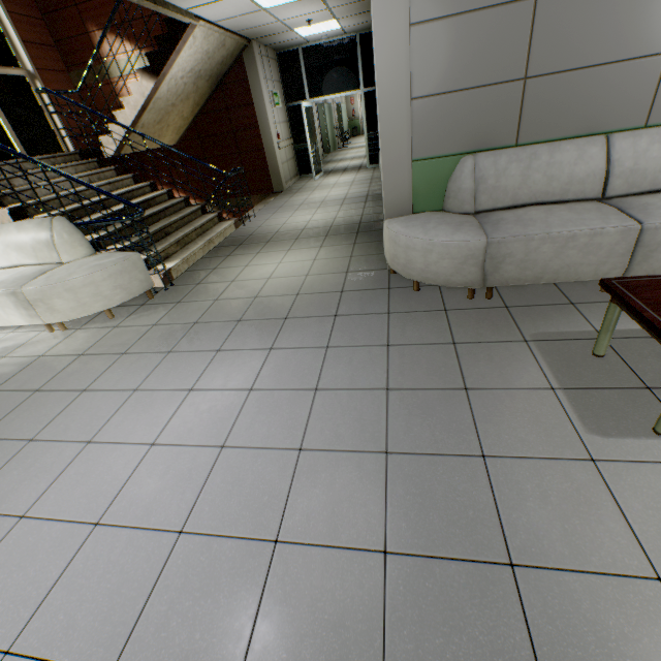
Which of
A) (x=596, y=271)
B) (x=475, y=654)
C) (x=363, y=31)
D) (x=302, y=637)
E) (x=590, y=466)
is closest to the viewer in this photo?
(x=475, y=654)

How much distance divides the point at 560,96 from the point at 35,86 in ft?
35.9

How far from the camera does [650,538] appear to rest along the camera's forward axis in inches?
52.2

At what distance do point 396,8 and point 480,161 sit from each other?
4.51 ft

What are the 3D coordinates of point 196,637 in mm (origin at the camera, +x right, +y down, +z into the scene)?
(-519, 1192, 1282)

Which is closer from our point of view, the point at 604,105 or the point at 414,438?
the point at 414,438

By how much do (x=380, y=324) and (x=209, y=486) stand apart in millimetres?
1805

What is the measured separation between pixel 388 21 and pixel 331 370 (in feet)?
9.31

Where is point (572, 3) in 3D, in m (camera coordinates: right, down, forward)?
(1.82, -2.45, 2.48)

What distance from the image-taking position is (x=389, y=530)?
150cm

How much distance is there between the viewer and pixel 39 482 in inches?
79.8

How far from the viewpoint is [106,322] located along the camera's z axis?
3.81m

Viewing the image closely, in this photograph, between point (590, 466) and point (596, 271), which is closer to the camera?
point (590, 466)

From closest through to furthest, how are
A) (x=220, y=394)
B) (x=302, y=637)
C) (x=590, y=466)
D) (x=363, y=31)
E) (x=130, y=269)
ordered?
(x=302, y=637) < (x=590, y=466) < (x=220, y=394) < (x=130, y=269) < (x=363, y=31)

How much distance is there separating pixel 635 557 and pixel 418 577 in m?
0.84

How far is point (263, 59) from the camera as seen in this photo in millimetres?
8359

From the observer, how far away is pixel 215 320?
11.3ft

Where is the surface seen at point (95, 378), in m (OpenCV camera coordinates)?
(-2.05, 0.42, 2.89)

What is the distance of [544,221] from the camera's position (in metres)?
2.67

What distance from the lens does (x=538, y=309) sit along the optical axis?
275cm

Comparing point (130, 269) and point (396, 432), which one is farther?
point (130, 269)

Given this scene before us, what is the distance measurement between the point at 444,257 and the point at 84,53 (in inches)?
431

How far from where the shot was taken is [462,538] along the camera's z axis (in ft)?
4.68
